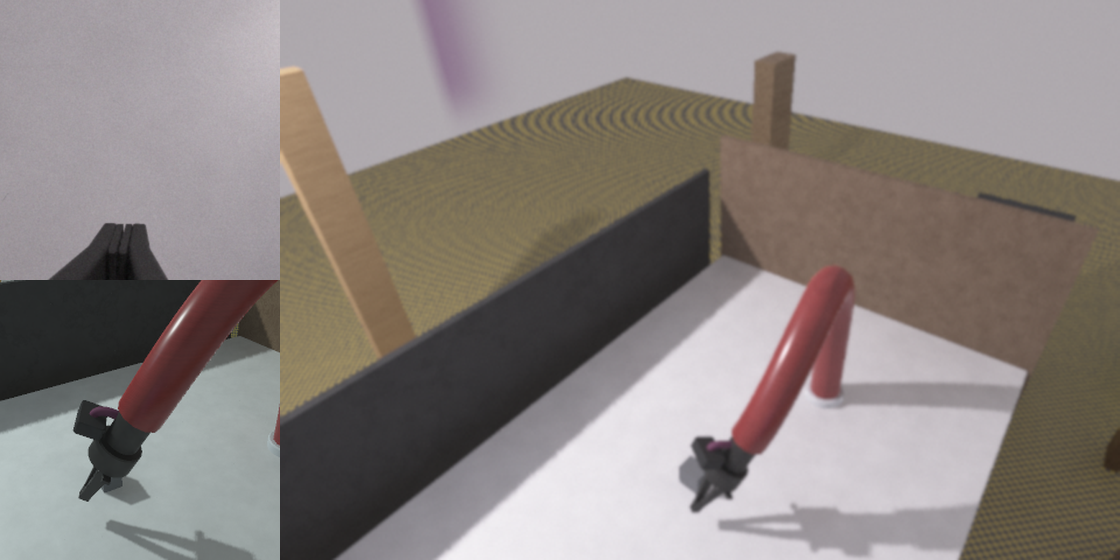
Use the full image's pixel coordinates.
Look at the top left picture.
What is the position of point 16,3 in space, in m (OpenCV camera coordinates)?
(-0.074, -0.082, 0.237)

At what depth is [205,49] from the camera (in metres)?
0.228

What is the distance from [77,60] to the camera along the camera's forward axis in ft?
0.727

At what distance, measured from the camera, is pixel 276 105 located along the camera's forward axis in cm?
21.5

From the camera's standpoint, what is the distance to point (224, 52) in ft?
0.748

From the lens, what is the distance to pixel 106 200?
18.9 cm

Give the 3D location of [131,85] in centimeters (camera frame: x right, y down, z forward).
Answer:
(-0.5, -3.0, 21.6)

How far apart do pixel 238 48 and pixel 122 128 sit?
0.086 metres

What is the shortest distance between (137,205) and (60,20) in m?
0.120

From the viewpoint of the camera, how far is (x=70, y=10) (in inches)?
9.31

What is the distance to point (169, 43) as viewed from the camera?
0.752 feet

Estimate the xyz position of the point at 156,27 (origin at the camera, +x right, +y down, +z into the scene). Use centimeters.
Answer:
(1.0, -6.7, 23.3)

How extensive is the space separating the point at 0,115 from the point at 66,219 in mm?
66

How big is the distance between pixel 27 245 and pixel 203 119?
107mm

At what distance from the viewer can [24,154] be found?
19.7 centimetres

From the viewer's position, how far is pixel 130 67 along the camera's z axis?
0.221m
